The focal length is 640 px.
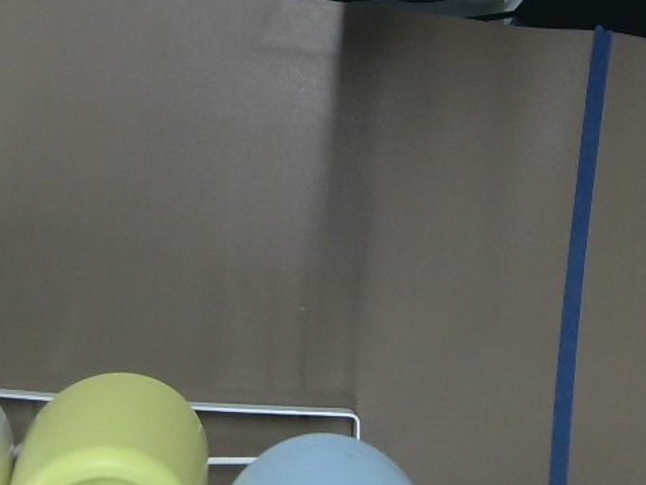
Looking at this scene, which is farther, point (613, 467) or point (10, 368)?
point (613, 467)

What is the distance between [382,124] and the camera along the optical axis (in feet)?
1.20

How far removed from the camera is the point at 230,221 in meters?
0.35

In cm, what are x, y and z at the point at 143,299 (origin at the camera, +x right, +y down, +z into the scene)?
(-9.8, 3.1, 34.5)

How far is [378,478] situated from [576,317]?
0.23 m

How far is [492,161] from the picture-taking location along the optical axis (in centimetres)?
36.8

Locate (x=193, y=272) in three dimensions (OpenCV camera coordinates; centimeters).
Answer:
(-7.1, 1.6, 34.8)

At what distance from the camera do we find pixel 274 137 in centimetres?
35.9

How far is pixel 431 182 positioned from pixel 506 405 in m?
0.13

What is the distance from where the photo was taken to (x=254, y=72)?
0.36m

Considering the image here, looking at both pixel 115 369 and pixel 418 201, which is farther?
pixel 418 201

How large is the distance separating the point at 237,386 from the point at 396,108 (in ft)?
0.59

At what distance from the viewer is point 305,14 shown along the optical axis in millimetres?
366

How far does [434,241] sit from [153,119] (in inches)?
6.80

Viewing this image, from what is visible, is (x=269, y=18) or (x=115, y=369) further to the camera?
(x=269, y=18)

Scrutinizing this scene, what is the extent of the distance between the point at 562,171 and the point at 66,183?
0.28 meters

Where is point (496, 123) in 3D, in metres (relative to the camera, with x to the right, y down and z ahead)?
(0.099, -0.069, 0.370)

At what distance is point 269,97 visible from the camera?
0.36 m

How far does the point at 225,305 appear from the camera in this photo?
348mm

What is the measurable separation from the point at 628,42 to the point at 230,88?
233 millimetres

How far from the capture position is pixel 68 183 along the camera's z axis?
0.35 m
